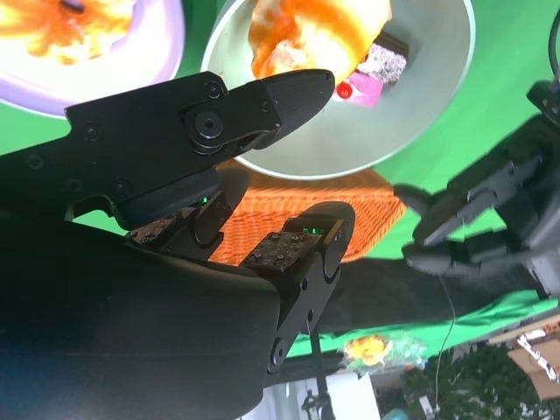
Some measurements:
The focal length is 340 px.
Prompt: For this image, determine the depth of the bowl at <420, 97>. Use inches.
Response: 11.9 inches

Prompt: The spot at pixel <64, 70> or the spot at pixel <27, 29>, farther from camera?
Response: the spot at pixel <64, 70>

Prompt: In this photo, does the spot at pixel <453, 169> lie less than 40 inches from the point the shot was taken from? Write 1 for yes and 0 for no.
Response: 1

Prompt: How far is the spot at pixel <46, 209> from where the picture was taken in inches?
Response: 2.4 inches

Prompt: The spot at pixel <42, 194> closer than 5 inches to the lens? Write 1 for yes and 0 for no.
Response: 1

Prompt: So is the spot at pixel <57, 207> further from the camera than 3.3 inches, would you say? Write 1 for yes and 0 for no.
Response: 0

Prompt: From where this photo was taken, how far away is the spot at pixel <133, 24> in inches?
Response: 10.5 inches

Prompt: Distance of the bowl at <420, 97> relative to the spot at pixel <64, 70> in inches?
Response: 12.1 inches

